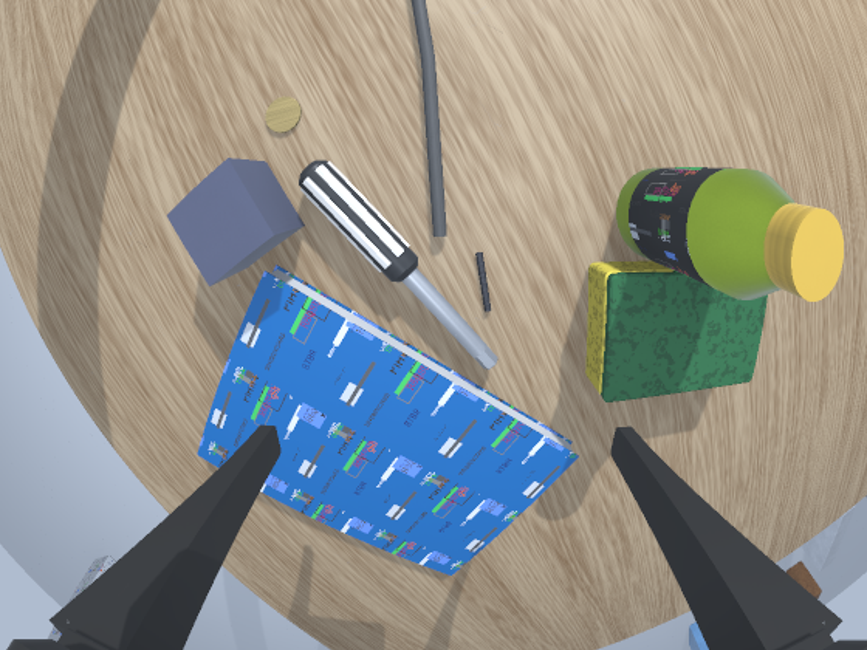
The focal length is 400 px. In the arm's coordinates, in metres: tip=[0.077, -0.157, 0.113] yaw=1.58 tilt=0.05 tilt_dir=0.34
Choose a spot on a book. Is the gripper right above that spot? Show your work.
Book: at (376, 431)
Spot straight below the gripper: (443, 330)
Error right in the image: about -0.036 m
Error up in the image: about -0.053 m
Image right, in the arm's axes = (cos(yaw), sin(yaw)) = (cos(1.58), sin(1.58)) = (-0.009, 1.000)
Image up, in the arm's axes = (-sin(yaw), cos(yaw)) = (-1.000, -0.009)
Move = error right * image right + error up * image up = -0.036 * (-0.009, 1.000) + (-0.053) * (-1.000, -0.009) = (0.053, -0.036) m
Goal = tip + move = (0.077, -0.157) + (0.053, -0.036) = (0.130, -0.193) m
Length of the move = sqrt(0.053^2 + (-0.036)^2) = 0.064 m
Lined up (within 0.02 m)? 0.064 >= 0.02, so no
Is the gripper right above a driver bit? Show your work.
Driver bit: at (483, 280)
Spot straight below the gripper: (443, 330)
Error right in the image: about 0.020 m
Error up in the image: about 0.028 m
Image right, in the arm's axes = (cos(yaw), sin(yaw)) = (cos(1.58), sin(1.58)) = (-0.009, 1.000)
Image up, in the arm's axes = (-sin(yaw), cos(yaw)) = (-1.000, -0.009)
Move = error right * image right + error up * image up = 0.020 * (-0.009, 1.000) + 0.028 * (-1.000, -0.009) = (-0.028, 0.020) m
Goal = tip + move = (0.077, -0.157) + (-0.028, 0.020) = (0.049, -0.137) m
Length of the move = sqrt((-0.028)^2 + 0.020^2) = 0.034 m
Lined up (within 0.02 m)? 0.034 >= 0.02, so no
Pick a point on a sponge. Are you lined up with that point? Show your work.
Sponge: at (666, 333)
Spot straight below the gripper: (443, 330)
Error right in the image: about 0.110 m
Error up in the image: about 0.012 m
Image right, in the arm's axes = (cos(yaw), sin(yaw)) = (cos(1.58), sin(1.58)) = (-0.009, 1.000)
Image up, in the arm's axes = (-sin(yaw), cos(yaw)) = (-1.000, -0.009)
Move = error right * image right + error up * image up = 0.110 * (-0.009, 1.000) + 0.012 * (-1.000, -0.009) = (-0.013, 0.110) m
Goal = tip + move = (0.077, -0.157) + (-0.013, 0.110) = (0.064, -0.047) m
Length of the move = sqrt((-0.013)^2 + 0.110^2) = 0.111 m
Lined up (within 0.02 m)? 0.111 >= 0.02, so no
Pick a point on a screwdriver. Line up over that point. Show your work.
Screwdriver: at (384, 248)
Spot straight below the gripper: (443, 330)
Error right in the image: about -0.027 m
Error up in the image: about 0.046 m
Image right, in the arm's axes = (cos(yaw), sin(yaw)) = (cos(1.58), sin(1.58)) = (-0.009, 1.000)
Image up, in the arm's axes = (-sin(yaw), cos(yaw)) = (-1.000, -0.009)
Move = error right * image right + error up * image up = -0.027 * (-0.009, 1.000) + 0.046 * (-1.000, -0.009) = (-0.046, -0.027) m
Goal = tip + move = (0.077, -0.157) + (-0.046, -0.027) = (0.031, -0.184) m
Length of the move = sqrt((-0.046)^2 + (-0.027)^2) = 0.053 m
Lined up to begin with (within 0.02 m)? 0.053 >= 0.02, so no
